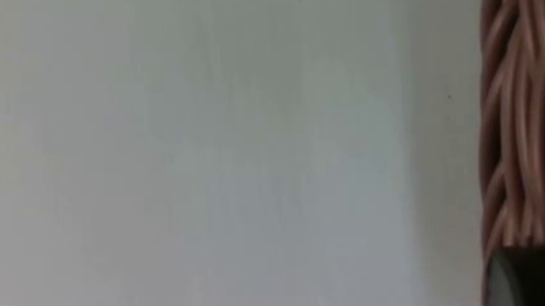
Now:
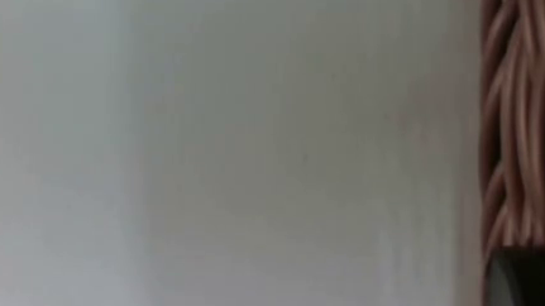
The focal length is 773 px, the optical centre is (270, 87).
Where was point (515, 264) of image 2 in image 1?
on the gripper
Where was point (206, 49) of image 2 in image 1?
out of view
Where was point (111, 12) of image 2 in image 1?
out of view
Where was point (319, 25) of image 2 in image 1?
out of view
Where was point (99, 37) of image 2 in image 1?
out of view
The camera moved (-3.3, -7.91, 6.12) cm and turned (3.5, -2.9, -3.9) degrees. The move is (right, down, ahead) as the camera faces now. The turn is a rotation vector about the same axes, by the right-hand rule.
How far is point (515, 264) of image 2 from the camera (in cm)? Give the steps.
Same point in image 1: it moves with the camera, so can't triangulate
Estimated depth ≈ 12.6 cm
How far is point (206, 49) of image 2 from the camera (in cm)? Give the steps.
Same point in image 1: out of view, so can't triangulate
Estimated depth ≈ 16.2 cm
